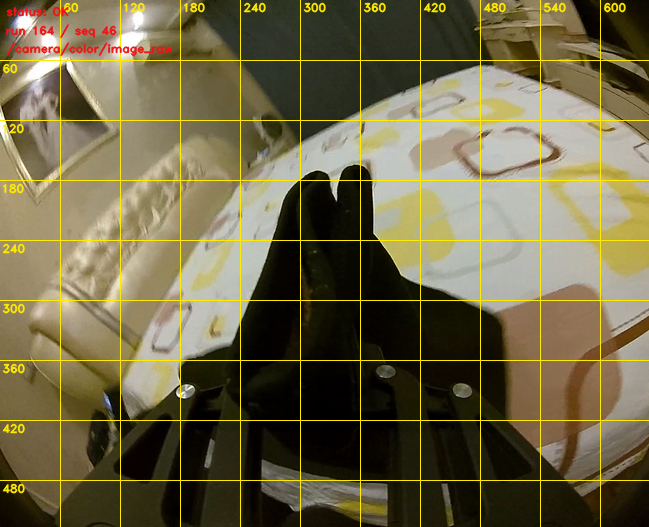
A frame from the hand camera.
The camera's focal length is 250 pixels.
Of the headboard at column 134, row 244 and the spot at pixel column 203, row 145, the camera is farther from the spot at pixel column 203, row 145.
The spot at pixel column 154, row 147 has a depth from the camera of 4.8 feet.
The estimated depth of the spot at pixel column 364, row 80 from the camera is 7.0 feet.
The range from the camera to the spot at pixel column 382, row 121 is 3.1 feet.
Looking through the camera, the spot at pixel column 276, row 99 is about 8.2 feet away.
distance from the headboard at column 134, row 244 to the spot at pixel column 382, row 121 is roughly 4.4 feet
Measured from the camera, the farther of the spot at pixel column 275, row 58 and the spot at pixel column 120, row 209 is the spot at pixel column 275, row 58.
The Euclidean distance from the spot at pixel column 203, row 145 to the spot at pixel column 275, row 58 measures 5.1 feet.
